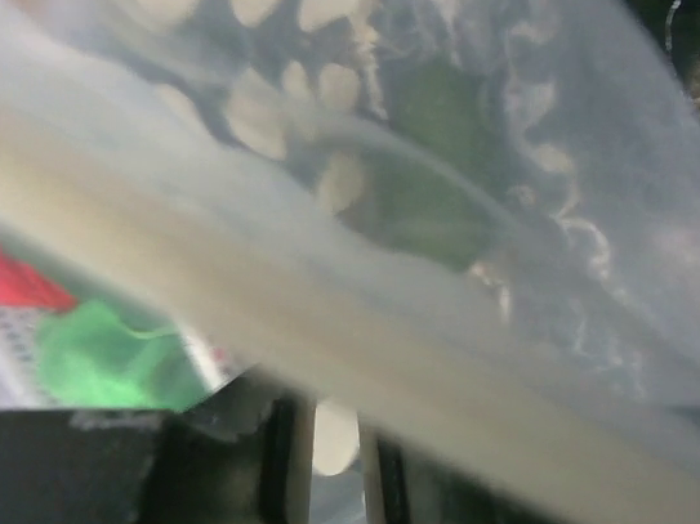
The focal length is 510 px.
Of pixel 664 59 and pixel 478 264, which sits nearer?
pixel 664 59

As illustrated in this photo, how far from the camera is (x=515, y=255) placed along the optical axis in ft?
0.852

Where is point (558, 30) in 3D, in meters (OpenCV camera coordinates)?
(0.087, -0.097, 0.211)

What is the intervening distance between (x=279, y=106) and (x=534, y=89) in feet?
0.423

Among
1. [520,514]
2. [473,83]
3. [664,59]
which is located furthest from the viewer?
[473,83]

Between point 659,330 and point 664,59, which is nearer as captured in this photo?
point 664,59

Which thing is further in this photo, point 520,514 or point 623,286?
point 623,286

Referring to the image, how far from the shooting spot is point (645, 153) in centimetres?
21.4

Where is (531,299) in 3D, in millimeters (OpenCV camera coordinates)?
(95, 19, 265)

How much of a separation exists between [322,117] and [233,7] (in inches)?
2.78

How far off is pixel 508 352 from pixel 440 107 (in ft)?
0.442

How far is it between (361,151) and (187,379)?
158 millimetres

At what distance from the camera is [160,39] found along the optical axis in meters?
0.269

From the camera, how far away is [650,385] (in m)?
0.253

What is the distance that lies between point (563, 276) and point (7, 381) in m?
0.427

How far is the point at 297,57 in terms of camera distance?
25.8 cm

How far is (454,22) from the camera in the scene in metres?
0.230

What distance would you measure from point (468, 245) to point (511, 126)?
0.210 ft

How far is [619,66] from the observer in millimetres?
206

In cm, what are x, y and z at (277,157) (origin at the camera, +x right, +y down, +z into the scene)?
(-4.1, -5.9, 28.6)

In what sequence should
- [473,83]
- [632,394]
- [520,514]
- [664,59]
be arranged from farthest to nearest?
[632,394] > [473,83] > [664,59] > [520,514]

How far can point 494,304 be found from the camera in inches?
10.80

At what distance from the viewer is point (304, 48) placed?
0.255m
